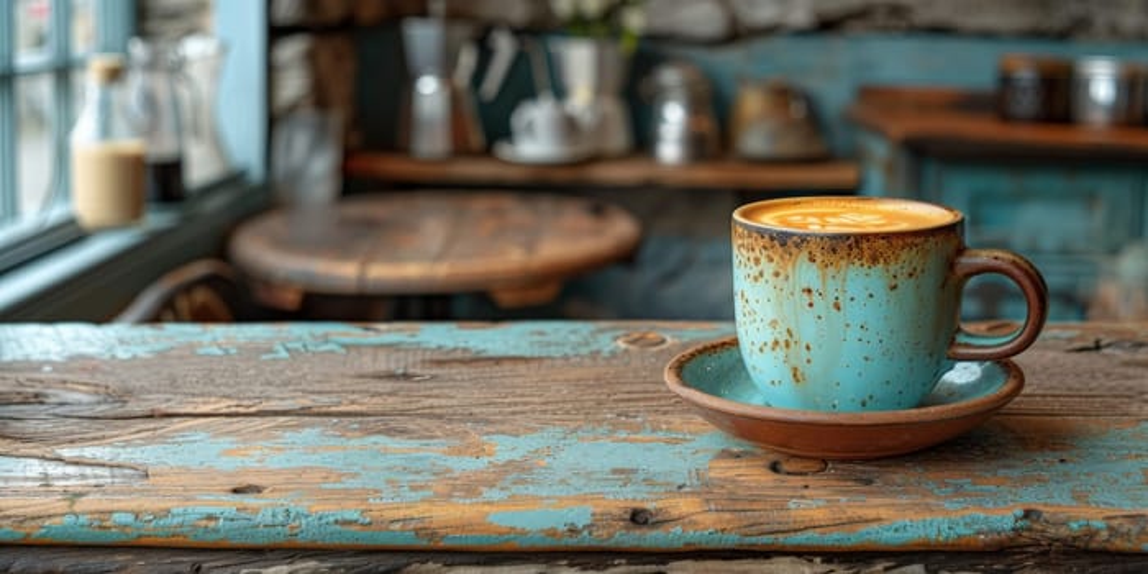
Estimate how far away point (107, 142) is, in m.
2.191
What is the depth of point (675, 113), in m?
3.586
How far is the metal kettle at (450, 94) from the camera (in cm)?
358.0
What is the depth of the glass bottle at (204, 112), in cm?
274.6
